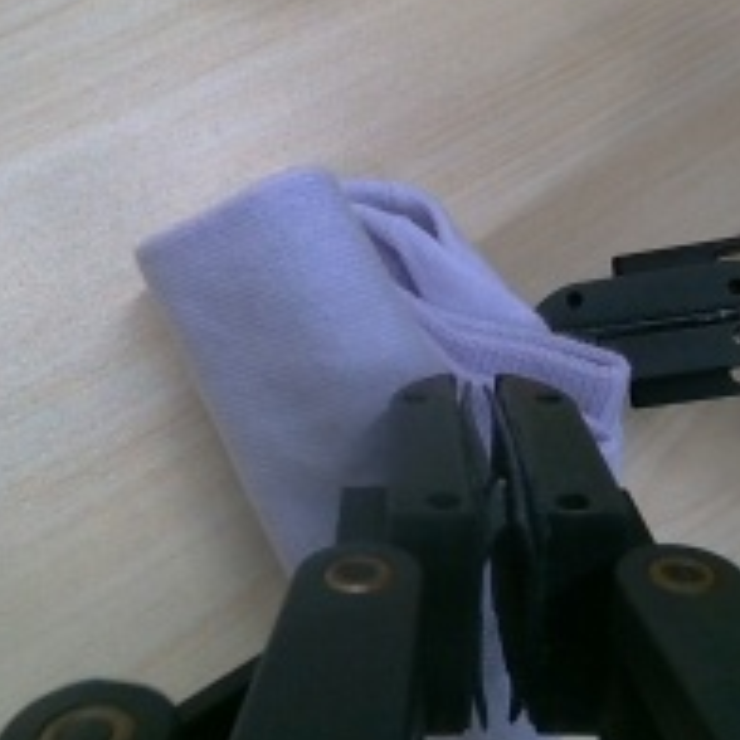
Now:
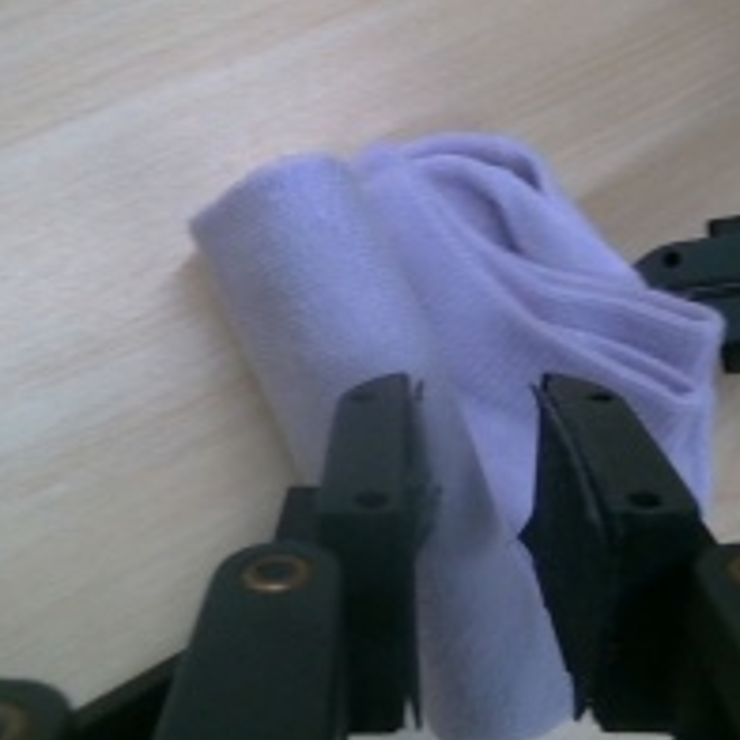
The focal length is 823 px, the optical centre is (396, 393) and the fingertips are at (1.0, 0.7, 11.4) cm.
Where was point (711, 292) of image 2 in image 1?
[620, 330]
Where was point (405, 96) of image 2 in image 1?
[301, 140]
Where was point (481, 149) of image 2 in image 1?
[377, 195]
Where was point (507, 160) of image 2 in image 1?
[404, 207]
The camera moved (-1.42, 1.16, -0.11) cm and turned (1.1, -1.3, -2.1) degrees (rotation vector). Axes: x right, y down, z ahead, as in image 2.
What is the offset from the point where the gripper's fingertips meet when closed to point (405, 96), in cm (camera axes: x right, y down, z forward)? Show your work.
Match in image 1: (301, 140)
Lens distortion: small
Without the rotation = (301, 140) rotated by (-1.1, 1.3, 2.1) degrees = (329, 155)
Parallax in x = 329 - 405 = -76 px
Pixels from centre = 329 - 396 = -67 px
Depth = (focal length · move right - pixels from centre · move ahead) / parallax = (823 · (-1.42) - (-67) · (-0.11)) / (-76) = (-1168.66 - 7.37) / (-76) = -1176.03 / (-76) = 15.5 cm
Right of the camera = (x - centre x) · depth / focal length = (405 - 396) · 15.5 / 823 = 0.2 cm
Down from the camera = (y - centre y) · depth / focal length = (96 - 393) · 15.5 / 823 = -5.6 cm
From the fingertips = (right, down, depth) - fingertips = (0.2, -5.6, 15.5) - (1.0, 0.7, 11.4) = (-0.8, -6.3, 4.1) cm
Between the fingers? no
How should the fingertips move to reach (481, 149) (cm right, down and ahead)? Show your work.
Match in image 1: (377, 195)
Lens distortion: small
Without the rotation = (377, 195) rotated by (-1.1, 1.3, 2.1) degrees = (403, 211)
Parallax in x = 403 - 481 = -78 px
Pixels from centre = 403 - 396 = 7 px
Depth = (focal length · move right - pixels from centre · move ahead) / parallax = (823 · (-1.42) - 7 · (-0.11)) / (-78) = (-1168.66 - (-0.77)) / (-78) = -1167.89 / (-78) = 15.0 cm
Right of the camera = (x - centre x) · depth / focal length = (481 - 396) · 15.0 / 823 = 1.5 cm
Down from the camera = (y - centre y) · depth / focal length = (149 - 393) · 15.0 / 823 = -4.4 cm
From the fingertips = (right, down, depth) - fingertips = (1.5, -4.4, 15.0) - (1.0, 0.7, 11.4) = (0.5, -5.1, 3.6) cm
Between the fingers? no
